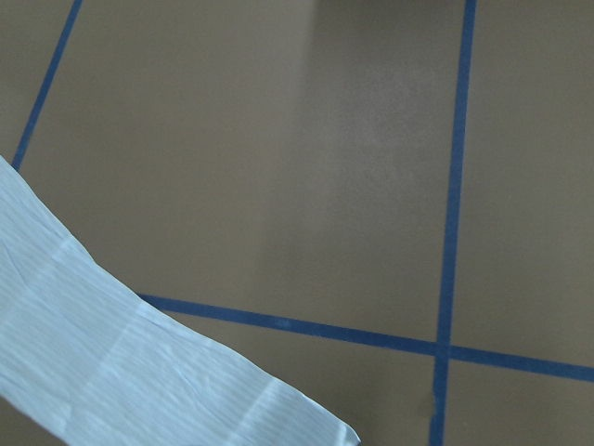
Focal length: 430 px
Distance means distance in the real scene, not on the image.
dist pixel 310,129 to pixel 430,400	23.8 cm
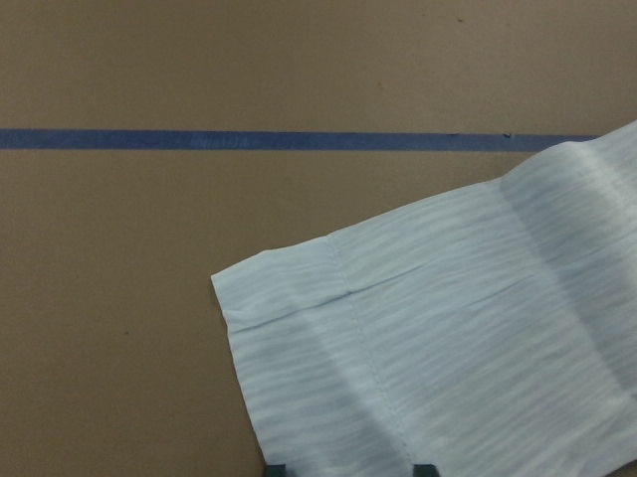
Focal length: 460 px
dist pixel 563,137 to pixel 187,366	20.8 cm
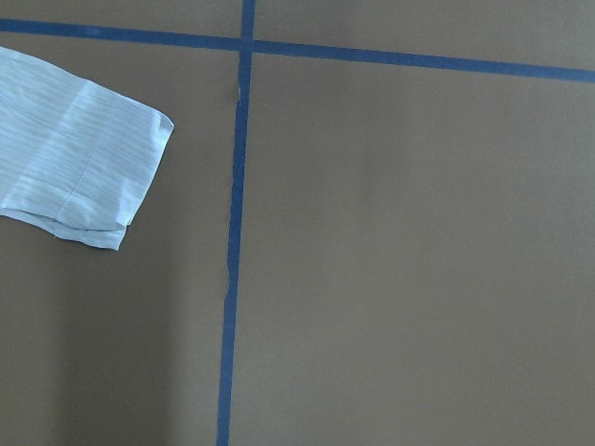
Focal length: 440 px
dist pixel 176,33 to pixel 176,329	23.8 cm
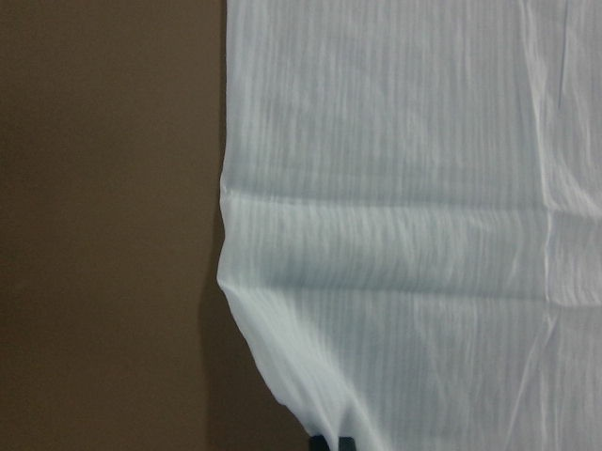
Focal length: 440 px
dist pixel 319,190 to pixel 134,398	11.5 cm
